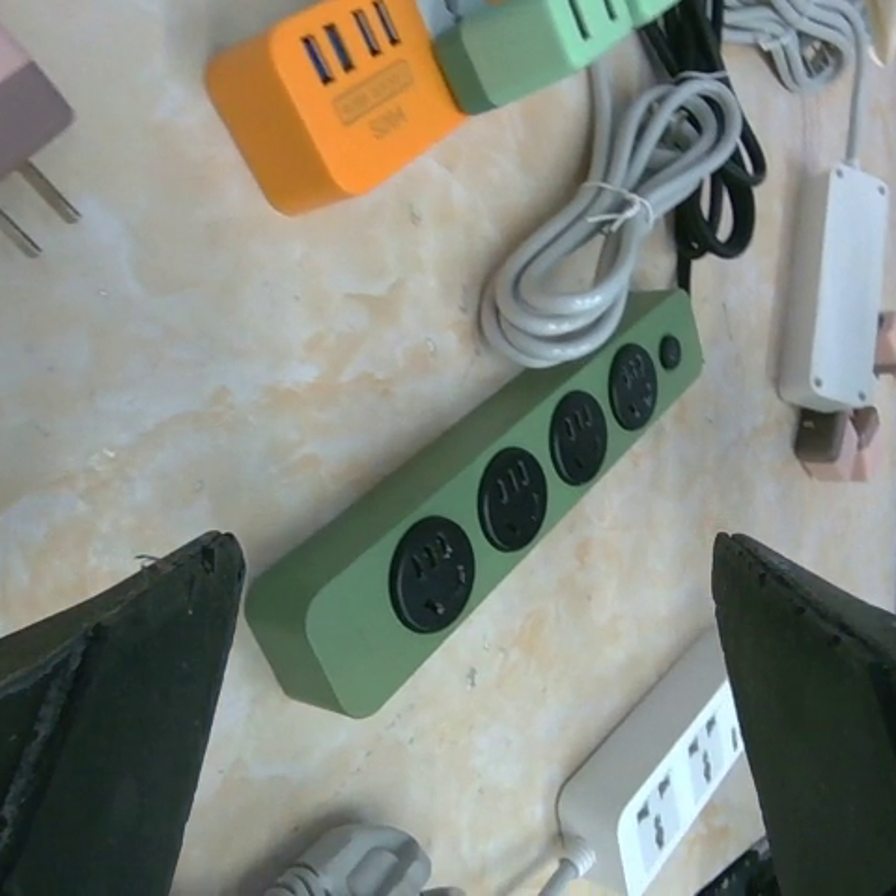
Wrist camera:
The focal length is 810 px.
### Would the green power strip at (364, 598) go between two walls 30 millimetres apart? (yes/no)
no

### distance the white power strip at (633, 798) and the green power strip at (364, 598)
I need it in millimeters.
183 millimetres

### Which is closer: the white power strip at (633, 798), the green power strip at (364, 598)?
the green power strip

